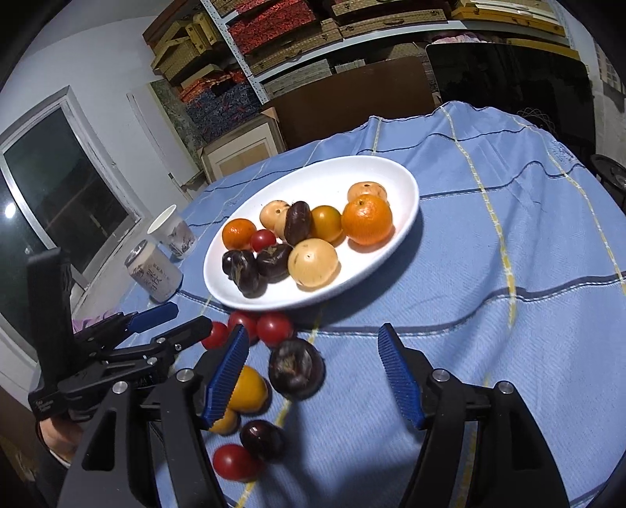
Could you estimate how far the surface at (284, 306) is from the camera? Maybe 170 mm.
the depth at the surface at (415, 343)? I'd say 148 mm.
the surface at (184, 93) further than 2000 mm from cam No.
